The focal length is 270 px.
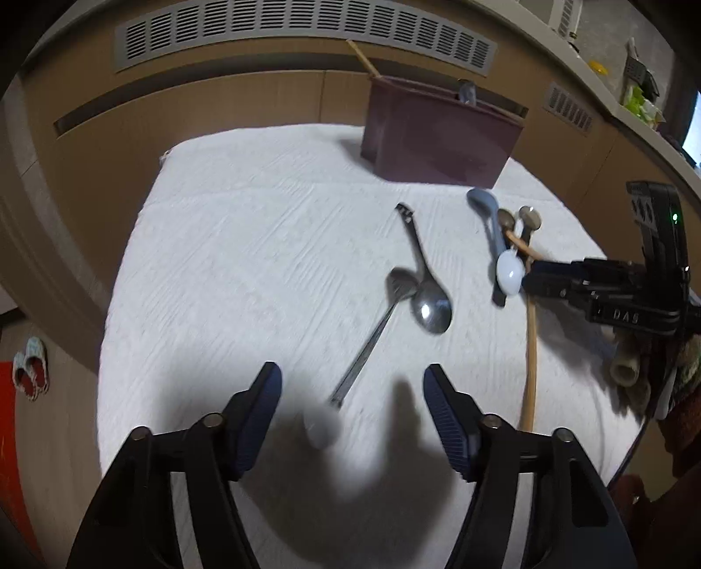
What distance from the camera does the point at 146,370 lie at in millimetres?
116

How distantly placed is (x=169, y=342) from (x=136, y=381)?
3.3 centimetres

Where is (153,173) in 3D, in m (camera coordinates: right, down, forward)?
(-0.312, -0.193, 0.305)

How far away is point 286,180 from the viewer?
0.239 meters

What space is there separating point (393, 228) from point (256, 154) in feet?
0.622

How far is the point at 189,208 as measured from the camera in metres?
0.200

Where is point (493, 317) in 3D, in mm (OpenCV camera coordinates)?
(104, 15, 177)

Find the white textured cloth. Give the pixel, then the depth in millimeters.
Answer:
(228, 263), 170 millimeters

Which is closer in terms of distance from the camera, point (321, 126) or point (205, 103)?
point (205, 103)

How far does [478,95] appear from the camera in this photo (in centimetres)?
36.0

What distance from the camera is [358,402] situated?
0.130 meters

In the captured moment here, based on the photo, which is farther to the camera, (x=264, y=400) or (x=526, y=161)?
(x=526, y=161)

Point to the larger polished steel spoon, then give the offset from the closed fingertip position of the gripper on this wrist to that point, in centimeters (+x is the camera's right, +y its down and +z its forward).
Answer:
(427, 302), offset (5.1, -3.0, 4.5)

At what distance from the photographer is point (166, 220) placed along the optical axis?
0.188m

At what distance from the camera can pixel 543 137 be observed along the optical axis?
17.78 inches

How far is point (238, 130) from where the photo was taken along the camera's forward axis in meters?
0.312

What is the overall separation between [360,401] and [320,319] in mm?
53

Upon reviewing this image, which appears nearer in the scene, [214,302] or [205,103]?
[214,302]

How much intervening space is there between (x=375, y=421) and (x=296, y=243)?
5.17 inches

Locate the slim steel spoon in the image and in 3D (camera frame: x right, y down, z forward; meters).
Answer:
[373, 333], at (0.013, 0.022, 0.156)
